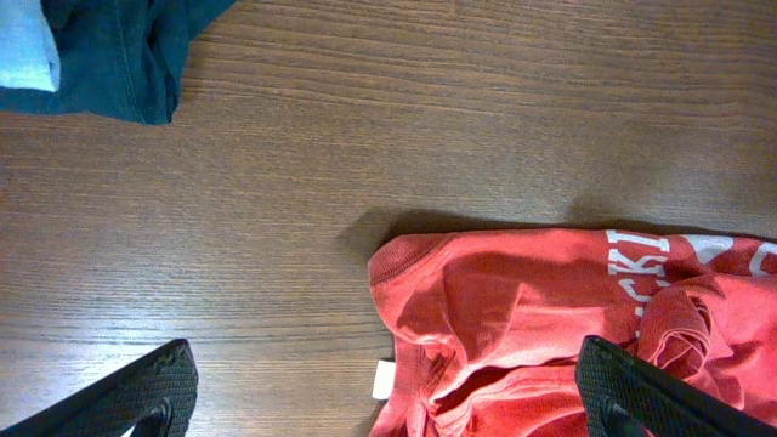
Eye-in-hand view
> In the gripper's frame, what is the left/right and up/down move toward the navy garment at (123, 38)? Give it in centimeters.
The gripper should go 11.7 centimeters to the left and 6.8 centimeters up.
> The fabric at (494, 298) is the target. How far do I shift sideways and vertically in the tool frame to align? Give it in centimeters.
To line the gripper up with the fabric at (494, 298) in its own frame, it should move 6.4 centimeters to the right and 7.7 centimeters down.
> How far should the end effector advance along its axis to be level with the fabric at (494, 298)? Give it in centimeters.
The fabric at (494, 298) is 12.4 centimeters ahead.
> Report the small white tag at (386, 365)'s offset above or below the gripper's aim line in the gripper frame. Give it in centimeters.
The gripper should go 15.0 centimeters down.
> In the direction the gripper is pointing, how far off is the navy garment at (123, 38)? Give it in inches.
4.7 inches along the approach axis.
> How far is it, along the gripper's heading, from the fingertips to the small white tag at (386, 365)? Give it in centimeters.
Approximately 14.0 centimeters.
